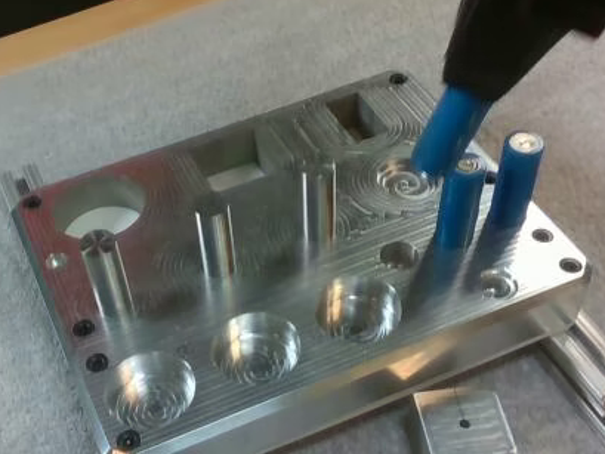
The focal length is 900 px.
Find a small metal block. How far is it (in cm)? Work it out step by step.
Pixel: (465, 450)
Opposite edges: (411, 444), (512, 435)
Size in pixels = √((512 - 411)² + (444 - 435)²) = 101 px
Actual size ≈ 4.5 cm
Distance = focal length · actual size / size in pixels = 900 · 4.5 / 101 = 40.1 cm
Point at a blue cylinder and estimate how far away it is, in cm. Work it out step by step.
Pixel: (454, 122)
Opposite edges: (427, 122), (468, 144)
Size in pixels = √((468 - 427)² + (144 - 122)²) = 47 px
Actual size ≈ 1.6 cm
Distance = focal length · actual size / size in pixels = 900 · 1.6 / 47 = 30.6 cm
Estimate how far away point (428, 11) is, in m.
0.67
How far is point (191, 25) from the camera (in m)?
0.68
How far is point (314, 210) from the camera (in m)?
0.44
